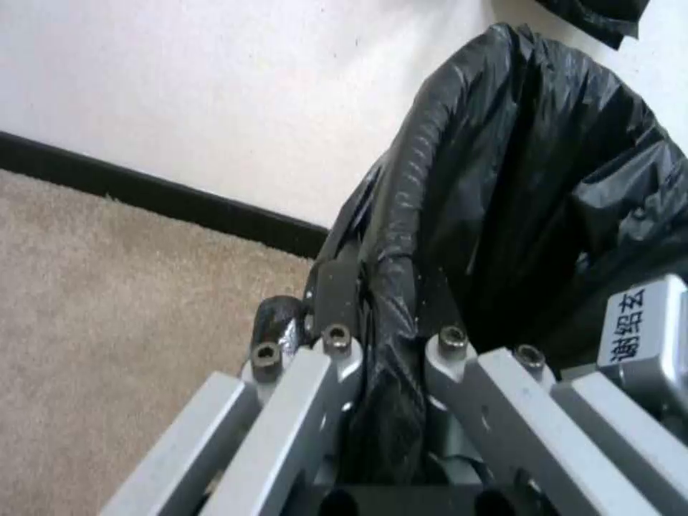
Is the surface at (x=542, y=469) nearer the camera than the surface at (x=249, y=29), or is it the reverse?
The surface at (x=542, y=469), I think.

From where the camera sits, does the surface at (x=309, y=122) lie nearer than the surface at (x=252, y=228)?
Yes.

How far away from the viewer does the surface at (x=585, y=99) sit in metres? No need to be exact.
The camera is 0.18 m from the surface at (x=585, y=99).

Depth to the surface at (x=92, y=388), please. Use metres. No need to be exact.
The surface at (x=92, y=388) sits about 0.47 m away.

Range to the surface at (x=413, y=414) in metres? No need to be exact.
That's 0.10 m.

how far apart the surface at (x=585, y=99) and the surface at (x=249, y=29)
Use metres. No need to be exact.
Best guess: 0.43 m.

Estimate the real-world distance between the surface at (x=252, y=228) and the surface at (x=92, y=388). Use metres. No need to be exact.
Estimated: 0.29 m.

